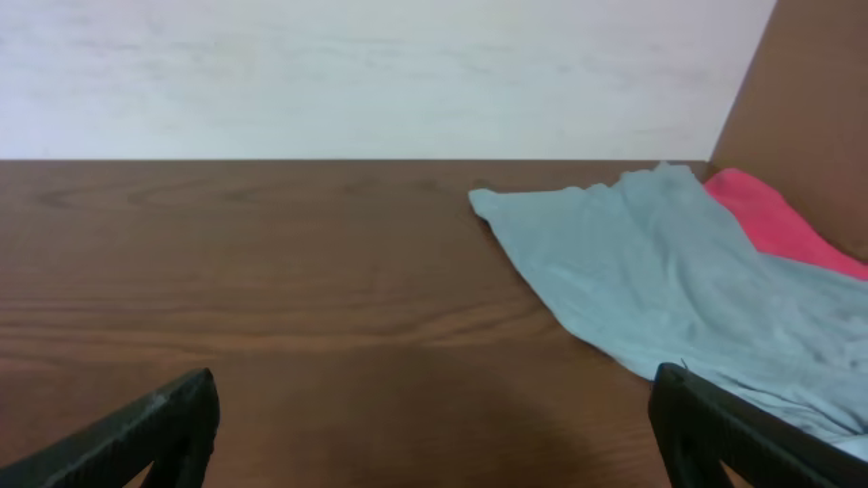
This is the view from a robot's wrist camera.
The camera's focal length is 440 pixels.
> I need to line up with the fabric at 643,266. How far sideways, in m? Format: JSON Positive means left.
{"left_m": -0.194}
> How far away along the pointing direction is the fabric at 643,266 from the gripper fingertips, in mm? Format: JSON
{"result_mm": 287}
